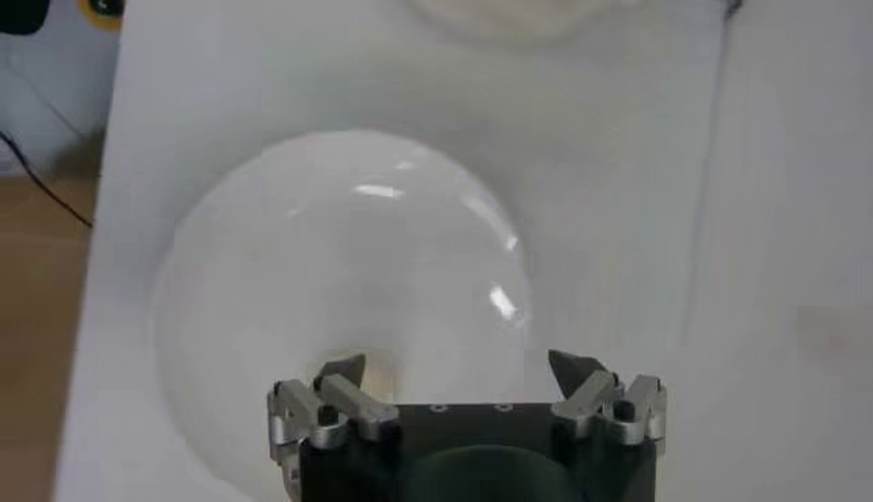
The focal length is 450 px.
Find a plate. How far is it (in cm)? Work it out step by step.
Position in the image: (341, 288)
Opposite edges: (160, 364), (516, 233)
Apparent span = √((516 − 160)² + (364 − 233)²) = 379 px
Physical span ≈ 30.5 cm
Depth = focal length × physical span / apparent span = 450 × 30.5 / 379 = 36.2 cm
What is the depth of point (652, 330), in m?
0.512
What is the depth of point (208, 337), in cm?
34.0
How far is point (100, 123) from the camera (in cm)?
75.9
